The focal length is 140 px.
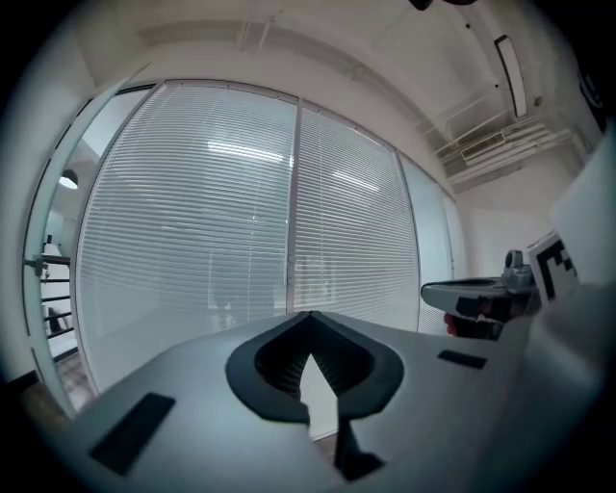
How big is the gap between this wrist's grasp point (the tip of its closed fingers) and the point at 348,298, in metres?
0.662

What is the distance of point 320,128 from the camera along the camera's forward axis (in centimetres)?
82.6

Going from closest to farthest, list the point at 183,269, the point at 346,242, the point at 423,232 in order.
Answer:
the point at 183,269 < the point at 346,242 < the point at 423,232

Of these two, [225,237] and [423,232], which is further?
[423,232]

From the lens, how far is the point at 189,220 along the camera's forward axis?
47.6cm

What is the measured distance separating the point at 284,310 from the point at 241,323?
0.182m

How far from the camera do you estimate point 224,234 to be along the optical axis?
0.531 metres

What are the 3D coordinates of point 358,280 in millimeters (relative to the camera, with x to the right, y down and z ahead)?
(261, 191, 742)

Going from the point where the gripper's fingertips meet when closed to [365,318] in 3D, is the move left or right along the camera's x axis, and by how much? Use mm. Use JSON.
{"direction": "right", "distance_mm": 298}

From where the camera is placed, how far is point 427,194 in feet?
4.224

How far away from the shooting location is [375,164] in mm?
993

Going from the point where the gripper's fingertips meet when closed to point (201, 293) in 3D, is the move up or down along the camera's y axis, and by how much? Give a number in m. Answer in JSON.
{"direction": "down", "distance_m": 0.130}

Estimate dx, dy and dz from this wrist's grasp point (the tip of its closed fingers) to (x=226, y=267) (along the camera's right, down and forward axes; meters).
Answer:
(-0.331, 0.034, 0.407)

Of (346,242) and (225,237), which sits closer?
(225,237)

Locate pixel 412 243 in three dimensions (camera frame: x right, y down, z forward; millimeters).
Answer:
(817, -14, 1015)

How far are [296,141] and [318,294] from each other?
835mm

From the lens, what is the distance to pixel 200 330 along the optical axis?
0.432 m

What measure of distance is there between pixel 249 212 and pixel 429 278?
57.16 inches

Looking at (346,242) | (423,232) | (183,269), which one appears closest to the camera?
(183,269)

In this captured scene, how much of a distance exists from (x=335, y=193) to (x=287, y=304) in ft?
2.039

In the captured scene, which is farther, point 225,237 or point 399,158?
point 399,158

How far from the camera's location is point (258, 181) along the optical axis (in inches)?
24.19

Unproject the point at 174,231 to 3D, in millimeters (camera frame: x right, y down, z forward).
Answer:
(-528, -52, 447)

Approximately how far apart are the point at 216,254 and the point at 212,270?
61 mm

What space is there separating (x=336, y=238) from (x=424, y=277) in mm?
924

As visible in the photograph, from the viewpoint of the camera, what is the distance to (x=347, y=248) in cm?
74.7

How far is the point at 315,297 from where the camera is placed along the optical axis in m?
0.636
